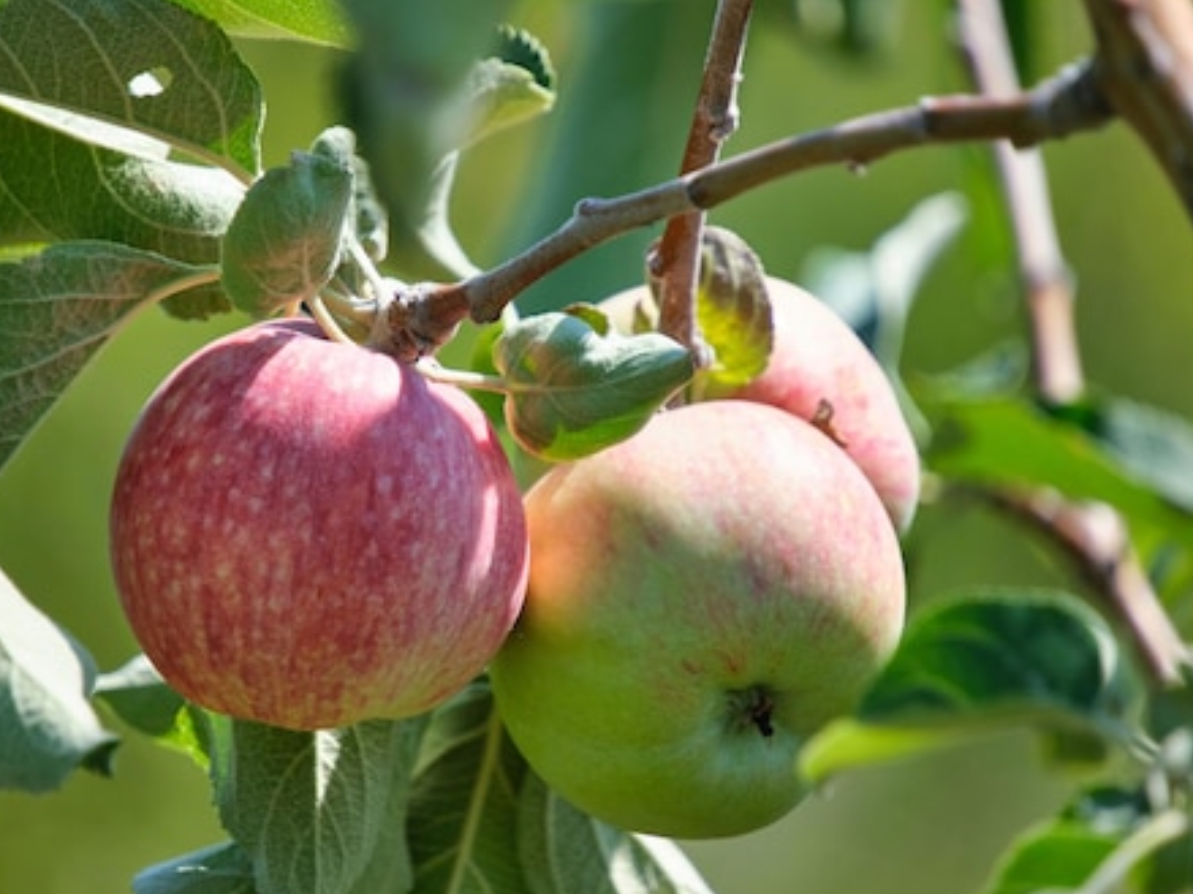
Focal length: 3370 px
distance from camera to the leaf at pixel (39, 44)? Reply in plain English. Around 0.550 m.
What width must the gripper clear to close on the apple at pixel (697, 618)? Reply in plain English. Best guess: 0.073 m.
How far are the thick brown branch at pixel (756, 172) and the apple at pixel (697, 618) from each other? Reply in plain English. About 0.073 m, straight-line.
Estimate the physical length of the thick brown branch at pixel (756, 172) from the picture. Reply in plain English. I make the thick brown branch at pixel (756, 172) about 0.121 m.
